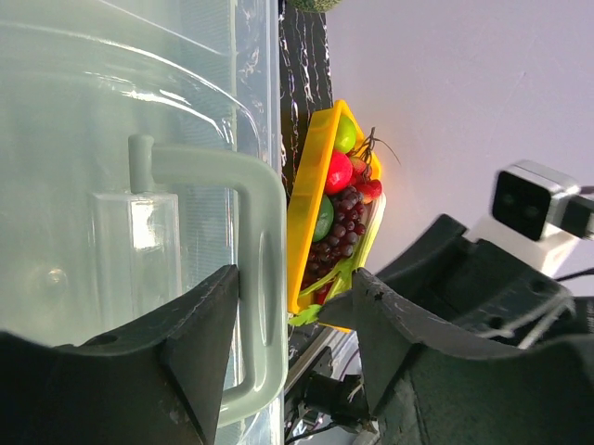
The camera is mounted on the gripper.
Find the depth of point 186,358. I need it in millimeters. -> 80 mm
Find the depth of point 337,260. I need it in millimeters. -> 623 mm
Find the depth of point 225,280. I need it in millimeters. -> 123 mm
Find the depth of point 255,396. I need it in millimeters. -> 157 mm
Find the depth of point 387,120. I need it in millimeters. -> 769 mm
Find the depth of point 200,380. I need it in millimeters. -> 93 mm
